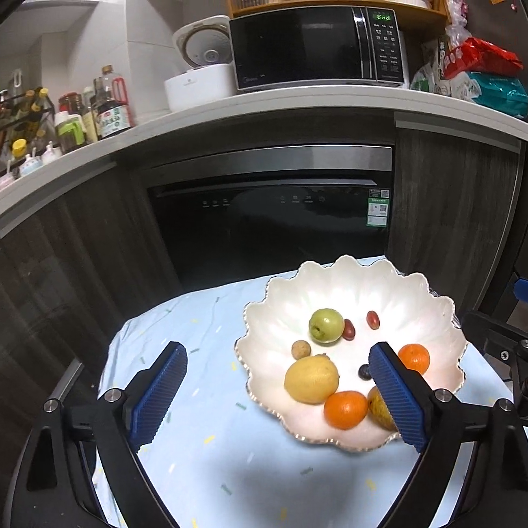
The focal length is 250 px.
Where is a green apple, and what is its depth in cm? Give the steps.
Position in the image: (325, 325)
Opposite edges: (308, 326), (345, 326)
Apparent size = 345 − 308 = 37 px
Actual size ≈ 4.8 cm
Distance from the camera = focal length × actual size ÷ apparent size = 250 × 4.8 ÷ 37 = 32.4 cm
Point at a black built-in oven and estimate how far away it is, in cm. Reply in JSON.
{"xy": [273, 219], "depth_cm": 55.0}
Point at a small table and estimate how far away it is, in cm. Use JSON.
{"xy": [207, 438], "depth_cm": 24.2}
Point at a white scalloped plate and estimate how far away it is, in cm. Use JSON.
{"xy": [414, 292], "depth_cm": 32.7}
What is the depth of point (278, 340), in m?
0.331
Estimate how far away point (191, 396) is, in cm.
29.0
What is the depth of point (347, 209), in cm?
49.5
